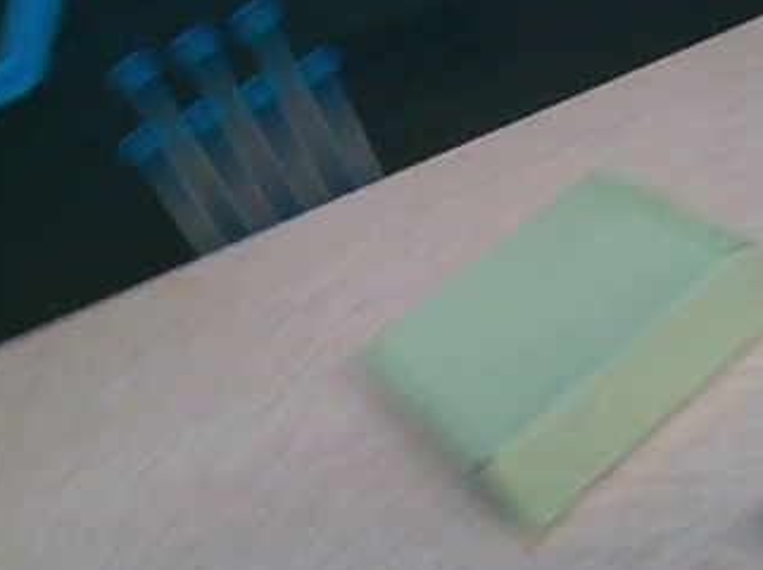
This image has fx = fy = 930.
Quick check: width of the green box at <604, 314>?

15.2 cm

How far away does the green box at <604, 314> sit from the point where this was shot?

39.4 cm

